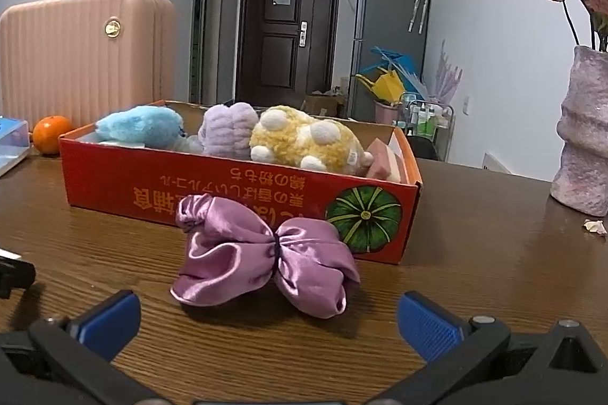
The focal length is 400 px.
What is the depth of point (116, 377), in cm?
6.4
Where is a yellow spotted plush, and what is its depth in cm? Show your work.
Location: (285, 137)
Endpoints: (252, 131), (362, 147)
Apparent size = sqrt((362 - 252)^2 + (147 - 131)^2) = 111 px
Real size ≈ 9.5 cm
Depth = focal length * real size / apparent size = 400 * 9.5 / 111 = 34.2 cm
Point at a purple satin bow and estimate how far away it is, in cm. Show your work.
Location: (235, 254)
Endpoints: (186, 248), (356, 265)
Apparent size = sqrt((356 - 186)^2 + (265 - 248)^2) = 171 px
Real size ≈ 10.6 cm
Depth = focal length * real size / apparent size = 400 * 10.6 / 171 = 24.8 cm
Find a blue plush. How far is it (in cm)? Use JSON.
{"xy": [158, 127], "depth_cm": 36.9}
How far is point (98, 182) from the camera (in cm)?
34.7
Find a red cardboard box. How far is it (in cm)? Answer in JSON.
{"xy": [135, 183], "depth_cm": 33.6}
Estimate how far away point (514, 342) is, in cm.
7.8
